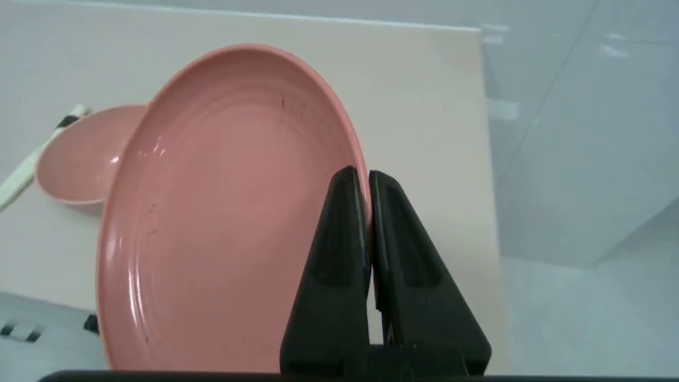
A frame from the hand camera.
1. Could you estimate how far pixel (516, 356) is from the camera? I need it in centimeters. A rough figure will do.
Roughly 103 cm from the viewpoint.
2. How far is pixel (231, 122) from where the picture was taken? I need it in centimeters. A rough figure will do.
Looks like 17 cm.
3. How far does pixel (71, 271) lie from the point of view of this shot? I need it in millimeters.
370 mm.
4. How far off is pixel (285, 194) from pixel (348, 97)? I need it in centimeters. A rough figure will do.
Estimated: 42 cm.
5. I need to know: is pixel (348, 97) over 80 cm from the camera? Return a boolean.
False
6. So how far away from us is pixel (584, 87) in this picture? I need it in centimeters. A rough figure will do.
Somewhere near 65 cm.
